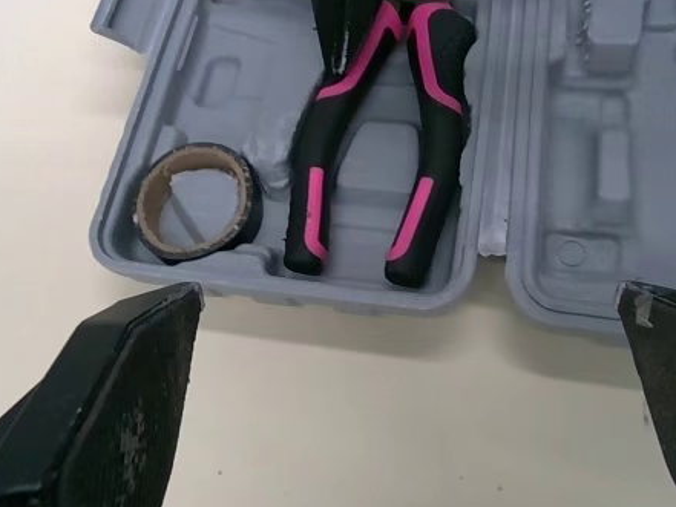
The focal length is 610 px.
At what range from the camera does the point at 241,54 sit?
226 millimetres

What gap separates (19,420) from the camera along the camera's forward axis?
0.062 m

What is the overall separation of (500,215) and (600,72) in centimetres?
6.7

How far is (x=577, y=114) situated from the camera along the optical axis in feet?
0.642

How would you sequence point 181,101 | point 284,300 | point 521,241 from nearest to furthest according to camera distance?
1. point 521,241
2. point 284,300
3. point 181,101

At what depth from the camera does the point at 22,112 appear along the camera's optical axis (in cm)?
24.5

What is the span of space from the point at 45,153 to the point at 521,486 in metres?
0.205

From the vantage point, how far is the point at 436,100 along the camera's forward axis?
0.620 feet

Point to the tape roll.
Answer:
(196, 198)

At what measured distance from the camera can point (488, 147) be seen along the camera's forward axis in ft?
0.589

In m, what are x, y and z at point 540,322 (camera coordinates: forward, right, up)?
(0.156, 0.053, -0.018)

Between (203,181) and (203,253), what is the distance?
0.096 feet

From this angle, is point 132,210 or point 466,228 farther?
point 132,210

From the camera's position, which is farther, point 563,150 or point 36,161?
point 36,161

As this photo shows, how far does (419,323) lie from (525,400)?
3.8 cm

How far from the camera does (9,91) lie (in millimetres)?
251

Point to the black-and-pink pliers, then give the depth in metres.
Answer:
[327, 132], 0.194 metres

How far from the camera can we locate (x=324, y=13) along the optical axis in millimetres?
184

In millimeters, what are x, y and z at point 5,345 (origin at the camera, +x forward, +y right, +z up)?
(207, -112, -31)
